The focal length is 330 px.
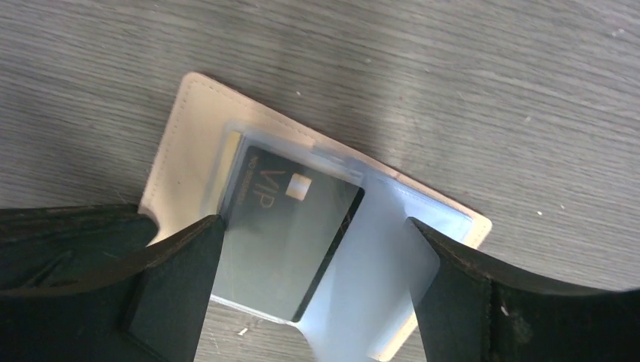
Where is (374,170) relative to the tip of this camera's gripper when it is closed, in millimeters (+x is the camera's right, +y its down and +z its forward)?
(31, -25, 5)

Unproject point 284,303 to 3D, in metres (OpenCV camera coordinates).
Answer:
(-0.017, 0.063, 0.174)

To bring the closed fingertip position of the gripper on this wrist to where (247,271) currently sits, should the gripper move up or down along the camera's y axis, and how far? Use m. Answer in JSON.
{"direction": "down", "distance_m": 0.025}

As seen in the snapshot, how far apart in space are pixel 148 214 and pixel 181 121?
49mm

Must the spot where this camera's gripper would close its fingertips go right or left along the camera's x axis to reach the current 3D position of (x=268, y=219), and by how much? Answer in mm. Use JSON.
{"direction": "left", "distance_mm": 20}

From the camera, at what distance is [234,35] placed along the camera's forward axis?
0.134 m

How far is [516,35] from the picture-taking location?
0.138 metres

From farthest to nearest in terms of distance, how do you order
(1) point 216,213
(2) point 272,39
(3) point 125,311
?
(1) point 216,213
(2) point 272,39
(3) point 125,311

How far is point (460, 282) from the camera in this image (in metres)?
0.089

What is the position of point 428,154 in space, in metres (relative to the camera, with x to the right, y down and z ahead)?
(0.053, -0.015, 0.154)

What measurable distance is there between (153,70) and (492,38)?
0.144 metres

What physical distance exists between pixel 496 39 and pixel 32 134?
207mm

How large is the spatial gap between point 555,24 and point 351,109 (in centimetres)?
9.3

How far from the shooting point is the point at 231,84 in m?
0.140

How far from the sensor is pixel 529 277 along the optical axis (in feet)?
0.262

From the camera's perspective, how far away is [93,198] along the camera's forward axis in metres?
0.155

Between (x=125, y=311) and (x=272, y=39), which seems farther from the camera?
(x=272, y=39)

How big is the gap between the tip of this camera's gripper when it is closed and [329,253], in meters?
0.023

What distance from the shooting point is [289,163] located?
146mm

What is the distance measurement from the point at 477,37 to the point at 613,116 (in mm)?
79

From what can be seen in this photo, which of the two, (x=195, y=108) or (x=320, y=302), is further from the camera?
(x=320, y=302)

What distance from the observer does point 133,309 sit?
77 mm

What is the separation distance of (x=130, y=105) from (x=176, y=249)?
0.078 metres

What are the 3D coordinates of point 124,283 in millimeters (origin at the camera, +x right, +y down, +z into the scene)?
(-44, 22, 74)

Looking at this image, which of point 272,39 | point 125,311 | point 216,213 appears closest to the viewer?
point 125,311

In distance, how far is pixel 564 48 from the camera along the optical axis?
0.140 meters

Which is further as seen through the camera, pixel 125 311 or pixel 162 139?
pixel 162 139
